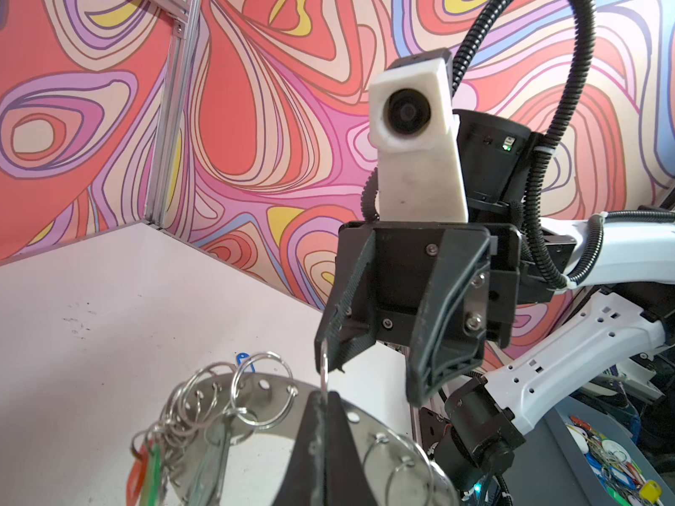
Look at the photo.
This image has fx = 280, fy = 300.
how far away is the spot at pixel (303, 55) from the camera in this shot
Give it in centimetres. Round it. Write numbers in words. fifty-eight centimetres
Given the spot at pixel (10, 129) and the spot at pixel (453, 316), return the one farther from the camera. the spot at pixel (10, 129)
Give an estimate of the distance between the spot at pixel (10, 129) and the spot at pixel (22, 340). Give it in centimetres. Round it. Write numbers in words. thirty centimetres
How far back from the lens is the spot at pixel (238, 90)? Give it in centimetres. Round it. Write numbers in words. sixty-two centimetres
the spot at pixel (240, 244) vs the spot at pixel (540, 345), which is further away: the spot at pixel (240, 244)
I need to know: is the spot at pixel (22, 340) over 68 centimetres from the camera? no
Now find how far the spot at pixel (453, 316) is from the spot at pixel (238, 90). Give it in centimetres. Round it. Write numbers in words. sixty-seven centimetres
